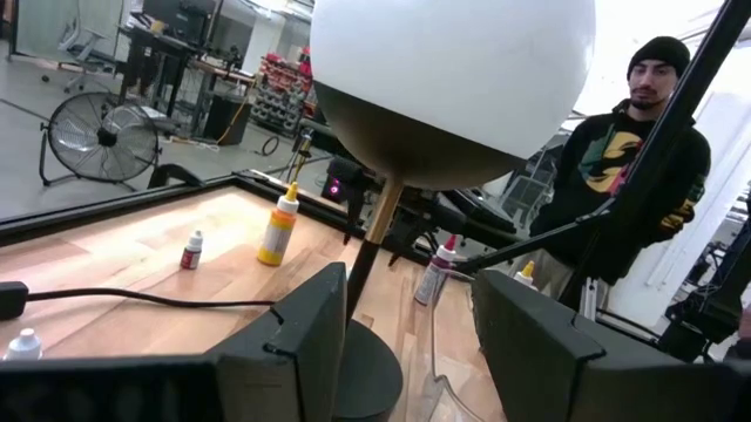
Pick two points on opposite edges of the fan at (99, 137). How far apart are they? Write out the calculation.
Actual span ≈ 47.9 cm
Edges: (98, 181), (102, 93)
Span in the image = sqrt((102 - 98)^2 + (181 - 93)^2) = 88 px
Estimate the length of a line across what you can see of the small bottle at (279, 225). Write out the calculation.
Actual span ≈ 13.3 cm
Edges: (267, 264), (295, 182)
Span in the image = sqrt((295 - 267)^2 + (264 - 182)^2) = 87 px
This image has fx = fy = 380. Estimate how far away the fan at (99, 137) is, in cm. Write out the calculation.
Depth = focal length * actual span / span in the image = 380 * 47.9 / 88 = 206.8 cm
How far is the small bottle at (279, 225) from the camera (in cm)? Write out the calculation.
Depth = focal length * actual span / span in the image = 380 * 13.3 / 87 = 58.1 cm
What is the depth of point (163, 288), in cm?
43.2
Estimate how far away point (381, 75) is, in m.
0.251
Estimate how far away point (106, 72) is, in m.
4.105
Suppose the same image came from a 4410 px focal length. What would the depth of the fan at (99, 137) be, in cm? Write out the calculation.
Depth = focal length * actual span / span in the image = 4410 * 47.9 / 88 = 2400.4 cm
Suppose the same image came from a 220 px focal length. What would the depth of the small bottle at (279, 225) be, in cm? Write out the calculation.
Depth = focal length * actual span / span in the image = 220 * 13.3 / 87 = 33.6 cm
